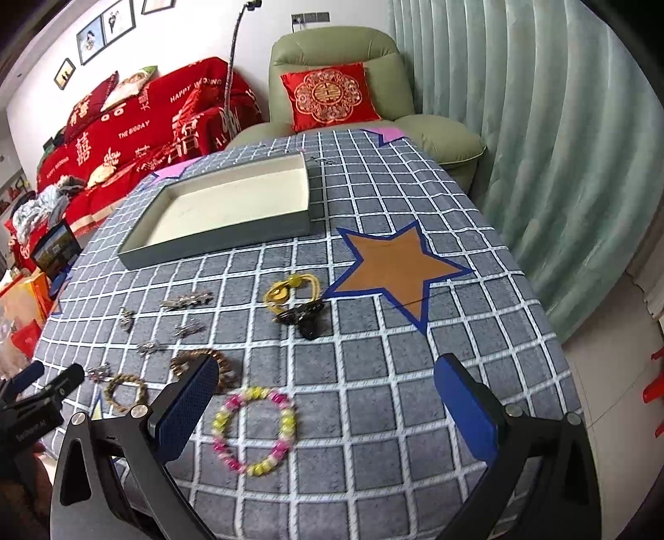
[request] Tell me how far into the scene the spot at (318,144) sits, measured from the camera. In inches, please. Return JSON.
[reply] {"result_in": 20.7}
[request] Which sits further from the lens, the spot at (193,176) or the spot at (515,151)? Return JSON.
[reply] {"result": "spot at (515,151)"}
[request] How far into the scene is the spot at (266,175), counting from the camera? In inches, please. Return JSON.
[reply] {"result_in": 17.2}
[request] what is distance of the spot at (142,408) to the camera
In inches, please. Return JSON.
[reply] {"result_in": 2.4}
